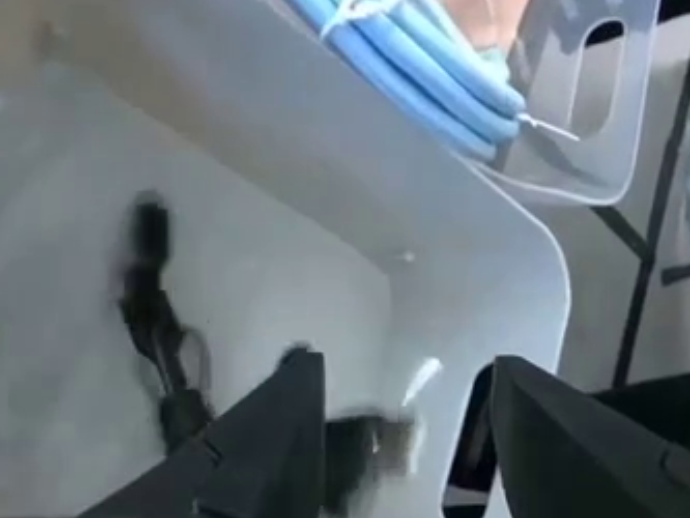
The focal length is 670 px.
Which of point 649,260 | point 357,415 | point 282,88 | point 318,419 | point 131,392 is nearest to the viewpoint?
point 318,419

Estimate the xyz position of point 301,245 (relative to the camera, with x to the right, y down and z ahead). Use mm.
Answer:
(-16, -5, 255)

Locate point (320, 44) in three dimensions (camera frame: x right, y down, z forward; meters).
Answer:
(-0.006, -0.053, 0.168)

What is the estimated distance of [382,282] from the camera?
0.271m

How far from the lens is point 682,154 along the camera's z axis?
8.507 ft

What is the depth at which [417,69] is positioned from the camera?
0.175 m

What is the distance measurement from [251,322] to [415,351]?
6.5cm

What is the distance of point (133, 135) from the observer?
0.719 ft

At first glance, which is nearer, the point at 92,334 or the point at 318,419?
the point at 318,419

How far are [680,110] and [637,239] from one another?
25.57 inches

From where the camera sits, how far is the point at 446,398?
9.61 inches

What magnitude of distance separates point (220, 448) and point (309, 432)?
1.6cm

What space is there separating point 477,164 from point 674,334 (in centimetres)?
252.9

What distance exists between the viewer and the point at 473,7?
332 mm

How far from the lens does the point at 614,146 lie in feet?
0.869

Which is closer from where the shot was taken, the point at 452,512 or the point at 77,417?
the point at 77,417

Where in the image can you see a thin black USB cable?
(158, 340)

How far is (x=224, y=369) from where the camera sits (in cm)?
23.1
